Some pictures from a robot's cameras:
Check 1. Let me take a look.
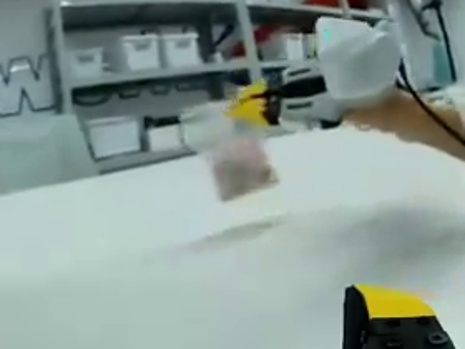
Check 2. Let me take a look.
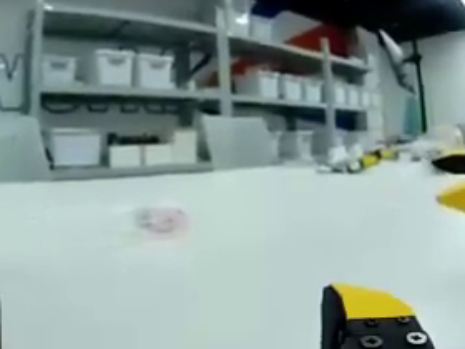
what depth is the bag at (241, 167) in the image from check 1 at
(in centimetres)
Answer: approximately 40.9 centimetres
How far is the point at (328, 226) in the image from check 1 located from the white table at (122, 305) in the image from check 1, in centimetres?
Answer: approximately 23.6 centimetres
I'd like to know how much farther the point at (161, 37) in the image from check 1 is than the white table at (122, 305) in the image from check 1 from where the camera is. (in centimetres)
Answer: approximately 216.5 centimetres
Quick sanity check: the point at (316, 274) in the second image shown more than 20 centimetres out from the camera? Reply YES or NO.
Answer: YES
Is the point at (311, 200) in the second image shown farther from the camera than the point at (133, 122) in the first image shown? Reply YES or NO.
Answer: NO
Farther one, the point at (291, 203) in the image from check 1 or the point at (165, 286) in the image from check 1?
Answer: the point at (291, 203) in the image from check 1
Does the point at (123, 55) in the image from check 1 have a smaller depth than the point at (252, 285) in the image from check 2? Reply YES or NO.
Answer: NO
